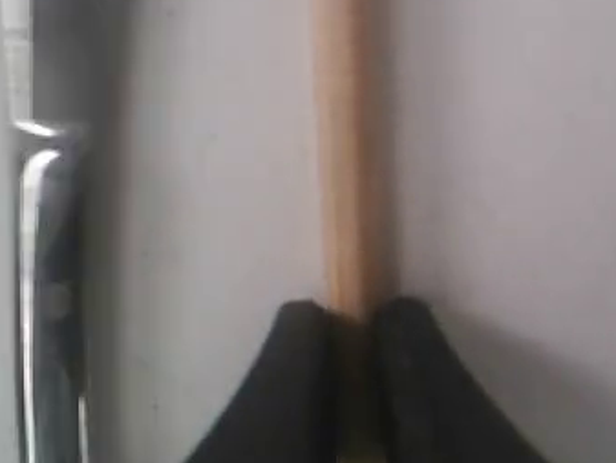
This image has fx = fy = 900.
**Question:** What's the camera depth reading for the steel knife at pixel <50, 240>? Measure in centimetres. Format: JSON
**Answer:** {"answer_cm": 11.9}

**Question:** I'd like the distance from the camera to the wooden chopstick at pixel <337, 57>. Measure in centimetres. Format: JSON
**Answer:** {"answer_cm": 11.2}

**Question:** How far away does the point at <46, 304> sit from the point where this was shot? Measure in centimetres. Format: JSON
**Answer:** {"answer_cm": 12.0}

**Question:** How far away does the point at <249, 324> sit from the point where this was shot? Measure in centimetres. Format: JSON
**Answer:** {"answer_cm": 12.1}

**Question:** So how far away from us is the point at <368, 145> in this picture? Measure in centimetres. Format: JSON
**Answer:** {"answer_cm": 11.5}

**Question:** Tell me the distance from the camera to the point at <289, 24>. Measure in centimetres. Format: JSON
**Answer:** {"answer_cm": 11.2}

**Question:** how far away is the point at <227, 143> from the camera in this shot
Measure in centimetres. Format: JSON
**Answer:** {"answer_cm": 11.6}

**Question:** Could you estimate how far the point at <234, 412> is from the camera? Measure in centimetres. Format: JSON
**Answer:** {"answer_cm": 10.5}

